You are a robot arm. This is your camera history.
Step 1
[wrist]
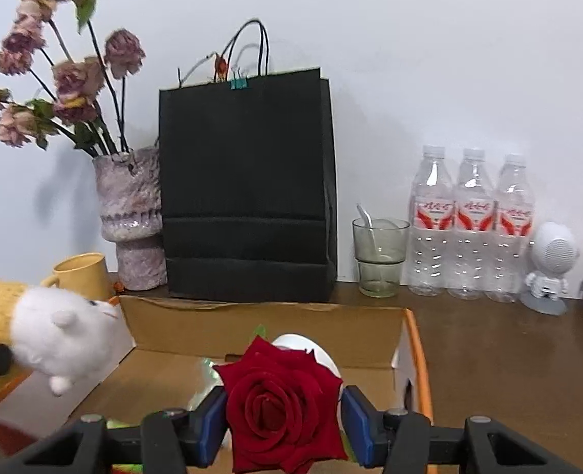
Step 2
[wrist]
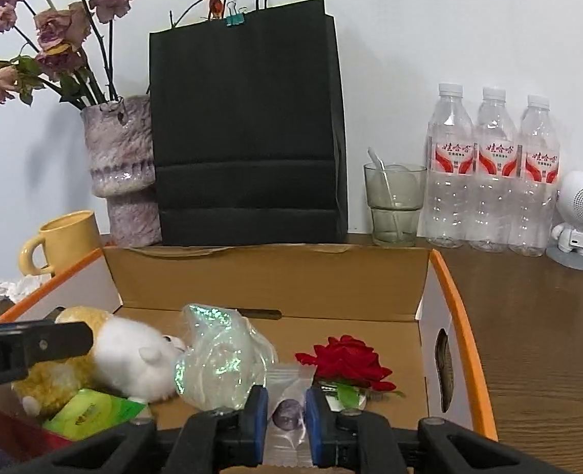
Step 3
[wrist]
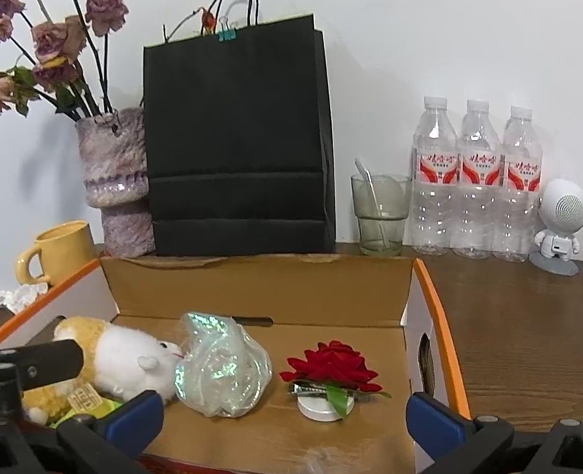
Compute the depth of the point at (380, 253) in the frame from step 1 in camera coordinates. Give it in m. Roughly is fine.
0.53 meters
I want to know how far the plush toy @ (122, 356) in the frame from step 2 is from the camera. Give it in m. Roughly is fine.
0.23 meters
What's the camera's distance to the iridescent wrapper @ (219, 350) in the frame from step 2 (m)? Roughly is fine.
0.22 meters
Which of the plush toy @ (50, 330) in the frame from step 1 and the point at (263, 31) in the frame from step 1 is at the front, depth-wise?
the plush toy @ (50, 330) in the frame from step 1
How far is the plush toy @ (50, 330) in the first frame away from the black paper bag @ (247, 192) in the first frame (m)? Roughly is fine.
0.37 meters
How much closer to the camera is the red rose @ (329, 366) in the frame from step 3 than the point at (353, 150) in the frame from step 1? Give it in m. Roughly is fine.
0.36 meters
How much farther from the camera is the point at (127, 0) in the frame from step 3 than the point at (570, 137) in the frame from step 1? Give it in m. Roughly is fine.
0.07 meters
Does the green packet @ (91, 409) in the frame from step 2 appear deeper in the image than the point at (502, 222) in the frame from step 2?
no
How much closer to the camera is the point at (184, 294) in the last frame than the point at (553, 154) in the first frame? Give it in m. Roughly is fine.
0.12 meters
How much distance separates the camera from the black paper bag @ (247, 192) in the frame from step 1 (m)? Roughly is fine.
0.52 meters
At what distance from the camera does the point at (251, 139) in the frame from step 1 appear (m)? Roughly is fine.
0.51 meters
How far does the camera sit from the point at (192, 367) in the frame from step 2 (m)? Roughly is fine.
0.21 meters
